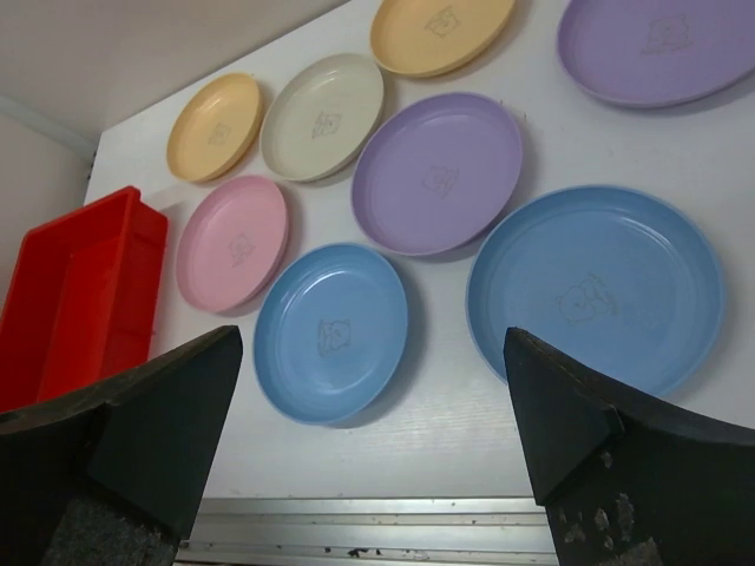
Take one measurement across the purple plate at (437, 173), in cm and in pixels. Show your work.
Actual span ~ 20.0 cm
Edges: (372, 238), (503, 107)
Span in the image = sqrt((503 - 372)**2 + (238 - 107)**2) = 185 px
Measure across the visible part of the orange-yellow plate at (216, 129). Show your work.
Actual span ~ 19.5 cm
Edges: (172, 172), (257, 87)
Span in the image = sqrt((257 - 172)**2 + (172 - 87)**2) = 120 px
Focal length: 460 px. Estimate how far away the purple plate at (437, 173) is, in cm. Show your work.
Distance = focal length * actual span / span in the image = 460 * 20.0 / 185 = 49.7 cm
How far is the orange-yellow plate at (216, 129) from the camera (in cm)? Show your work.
Distance = focal length * actual span / span in the image = 460 * 19.5 / 120 = 74.8 cm
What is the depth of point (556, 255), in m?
0.425
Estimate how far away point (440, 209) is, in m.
0.504
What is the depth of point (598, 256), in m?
0.407
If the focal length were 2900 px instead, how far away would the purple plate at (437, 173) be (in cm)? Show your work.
Distance = focal length * actual span / span in the image = 2900 * 20.0 / 185 = 313.5 cm
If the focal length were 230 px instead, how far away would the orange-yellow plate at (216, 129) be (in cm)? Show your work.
Distance = focal length * actual span / span in the image = 230 * 19.5 / 120 = 37.4 cm
